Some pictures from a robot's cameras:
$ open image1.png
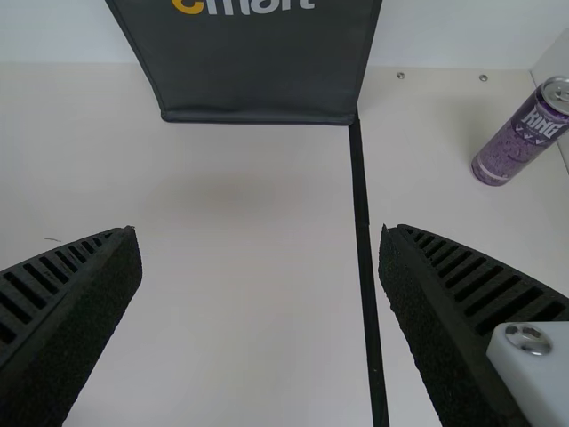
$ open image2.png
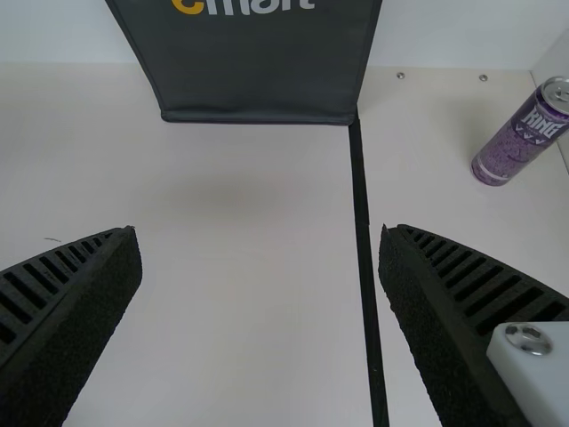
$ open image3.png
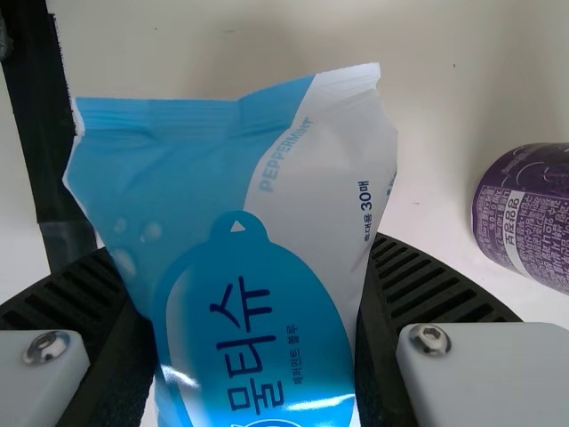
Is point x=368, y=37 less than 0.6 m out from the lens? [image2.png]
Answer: yes
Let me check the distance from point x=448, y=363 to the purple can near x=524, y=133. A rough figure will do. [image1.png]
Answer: 0.44 m
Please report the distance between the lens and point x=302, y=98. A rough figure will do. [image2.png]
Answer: 0.50 m
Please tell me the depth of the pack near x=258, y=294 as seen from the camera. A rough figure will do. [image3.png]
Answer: 0.07 m
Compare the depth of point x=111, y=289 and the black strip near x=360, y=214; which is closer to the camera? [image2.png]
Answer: point x=111, y=289
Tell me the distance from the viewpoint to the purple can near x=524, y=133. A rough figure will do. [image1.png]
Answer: 0.41 m
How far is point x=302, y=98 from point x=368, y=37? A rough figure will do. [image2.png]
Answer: 0.12 m
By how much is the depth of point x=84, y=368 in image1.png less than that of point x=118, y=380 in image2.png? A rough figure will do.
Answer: 0.31 m
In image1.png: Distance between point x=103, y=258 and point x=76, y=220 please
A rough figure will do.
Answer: 0.45 m
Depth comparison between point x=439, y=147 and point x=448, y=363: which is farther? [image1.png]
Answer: point x=439, y=147
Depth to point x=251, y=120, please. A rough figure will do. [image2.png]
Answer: 0.53 m
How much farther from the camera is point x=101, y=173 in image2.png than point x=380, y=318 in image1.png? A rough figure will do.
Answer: 0.08 m
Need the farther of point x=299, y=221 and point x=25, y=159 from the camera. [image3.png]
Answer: point x=25, y=159
